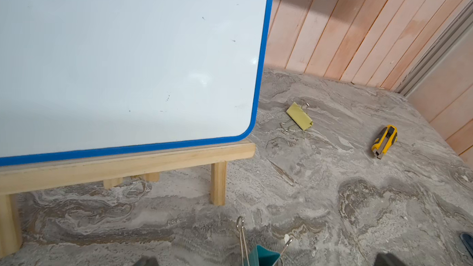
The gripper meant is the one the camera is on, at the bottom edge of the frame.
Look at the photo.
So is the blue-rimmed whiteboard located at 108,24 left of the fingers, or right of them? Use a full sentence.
The lateral correction needed for the blue-rimmed whiteboard located at 108,24 is to the left.
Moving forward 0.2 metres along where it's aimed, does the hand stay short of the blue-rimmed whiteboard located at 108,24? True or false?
False.
